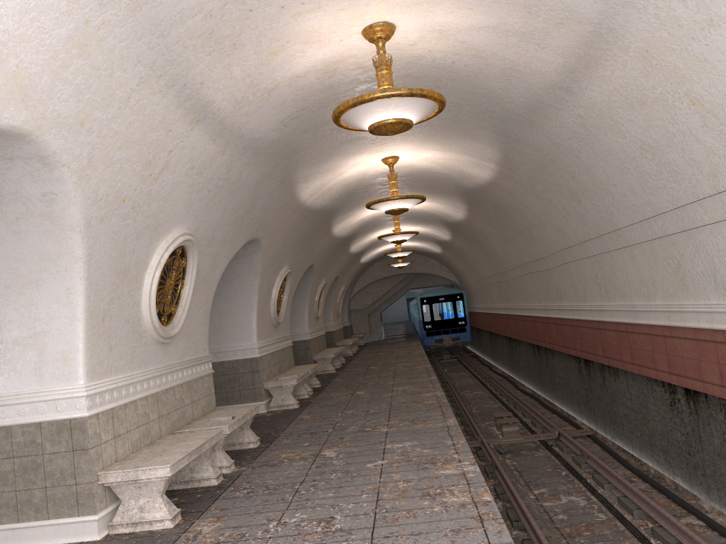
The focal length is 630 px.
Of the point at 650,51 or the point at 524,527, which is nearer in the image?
the point at 650,51

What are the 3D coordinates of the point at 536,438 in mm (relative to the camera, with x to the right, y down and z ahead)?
(2938, 2818, 10655)

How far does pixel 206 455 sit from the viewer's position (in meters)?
6.34

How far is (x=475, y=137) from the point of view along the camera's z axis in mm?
8766

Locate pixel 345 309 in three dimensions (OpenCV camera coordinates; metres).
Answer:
(-0.80, 1.75, 29.00)

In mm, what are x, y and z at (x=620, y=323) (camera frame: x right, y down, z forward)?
(3573, 715, 8740)

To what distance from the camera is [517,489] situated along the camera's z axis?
26.3ft

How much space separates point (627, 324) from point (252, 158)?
5.37m

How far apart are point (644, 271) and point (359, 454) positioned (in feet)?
13.1

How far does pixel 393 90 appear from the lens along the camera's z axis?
503 centimetres

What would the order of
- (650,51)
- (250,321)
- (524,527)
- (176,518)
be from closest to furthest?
(650,51), (176,518), (524,527), (250,321)

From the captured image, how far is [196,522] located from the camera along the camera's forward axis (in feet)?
16.8

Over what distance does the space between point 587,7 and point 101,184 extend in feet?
12.8

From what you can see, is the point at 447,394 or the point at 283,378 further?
the point at 447,394

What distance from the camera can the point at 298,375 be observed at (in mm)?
11527

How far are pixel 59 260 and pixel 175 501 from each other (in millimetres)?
2490

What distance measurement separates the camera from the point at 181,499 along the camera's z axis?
5.91 metres

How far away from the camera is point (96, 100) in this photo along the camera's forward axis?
4.18 meters

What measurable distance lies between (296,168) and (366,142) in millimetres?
1126

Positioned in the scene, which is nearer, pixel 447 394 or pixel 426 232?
pixel 447 394

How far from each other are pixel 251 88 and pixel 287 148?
2043mm

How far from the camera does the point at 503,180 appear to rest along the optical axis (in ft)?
34.1

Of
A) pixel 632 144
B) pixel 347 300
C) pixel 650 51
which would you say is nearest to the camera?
pixel 650 51
